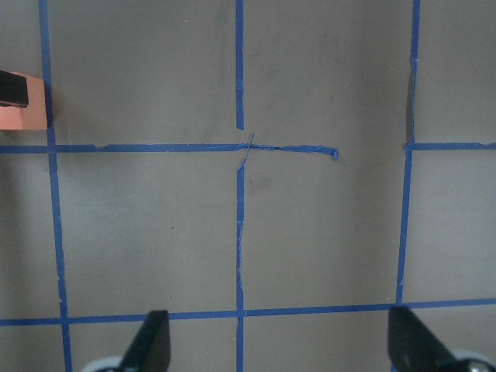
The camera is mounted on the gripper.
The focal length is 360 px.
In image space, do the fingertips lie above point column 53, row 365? yes
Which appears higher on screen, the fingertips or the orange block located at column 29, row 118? the orange block located at column 29, row 118
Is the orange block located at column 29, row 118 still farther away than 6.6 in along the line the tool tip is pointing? yes
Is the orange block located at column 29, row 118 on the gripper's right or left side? left
